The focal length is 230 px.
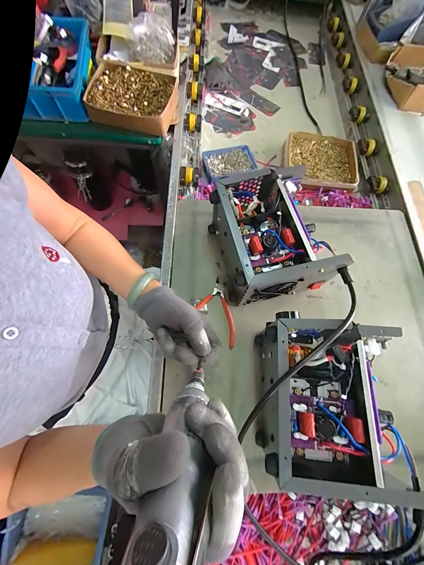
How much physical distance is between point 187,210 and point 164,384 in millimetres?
396

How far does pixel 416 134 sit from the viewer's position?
69.1 cm

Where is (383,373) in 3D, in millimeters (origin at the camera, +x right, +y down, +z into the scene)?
(345, 183, 468)

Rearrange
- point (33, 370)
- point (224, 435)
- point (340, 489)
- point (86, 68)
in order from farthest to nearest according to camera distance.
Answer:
point (86, 68) > point (340, 489) > point (33, 370) > point (224, 435)

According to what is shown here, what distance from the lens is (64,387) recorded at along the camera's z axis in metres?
0.254

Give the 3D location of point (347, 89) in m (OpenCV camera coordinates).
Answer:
(0.493, -0.700, 0.842)

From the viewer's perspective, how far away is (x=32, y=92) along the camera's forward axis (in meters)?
0.563

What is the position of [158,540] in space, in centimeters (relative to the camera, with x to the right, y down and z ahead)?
(-2.7, 13.1, 11.7)

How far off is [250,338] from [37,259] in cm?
38.1

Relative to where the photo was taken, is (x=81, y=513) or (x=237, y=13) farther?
(x=237, y=13)

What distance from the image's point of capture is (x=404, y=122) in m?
0.720

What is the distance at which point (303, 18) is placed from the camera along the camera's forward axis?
100.7cm

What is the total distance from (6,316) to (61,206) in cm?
21.9

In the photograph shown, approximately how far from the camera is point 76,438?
27.1cm

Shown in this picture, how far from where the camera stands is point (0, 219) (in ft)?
0.684

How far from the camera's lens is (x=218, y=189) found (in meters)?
0.419

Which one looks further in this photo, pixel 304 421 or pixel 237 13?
pixel 237 13

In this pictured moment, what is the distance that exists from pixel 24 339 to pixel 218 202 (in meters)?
0.343

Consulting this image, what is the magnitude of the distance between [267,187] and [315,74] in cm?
87.7

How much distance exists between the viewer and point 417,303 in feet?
1.730

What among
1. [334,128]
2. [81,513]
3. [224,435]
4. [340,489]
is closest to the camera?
[224,435]

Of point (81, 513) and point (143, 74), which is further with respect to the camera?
point (143, 74)

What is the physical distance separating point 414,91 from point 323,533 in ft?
3.845
